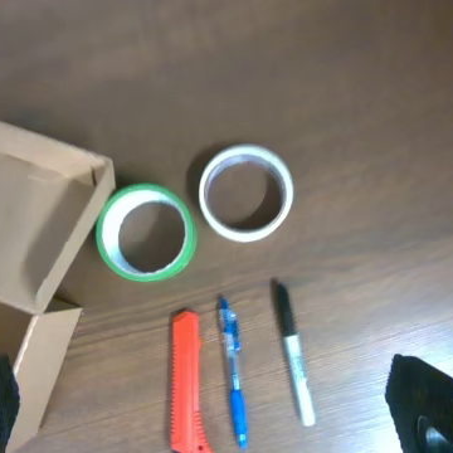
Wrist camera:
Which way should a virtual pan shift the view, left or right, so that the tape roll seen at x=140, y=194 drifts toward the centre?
Left.
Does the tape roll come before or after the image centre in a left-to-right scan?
Before.
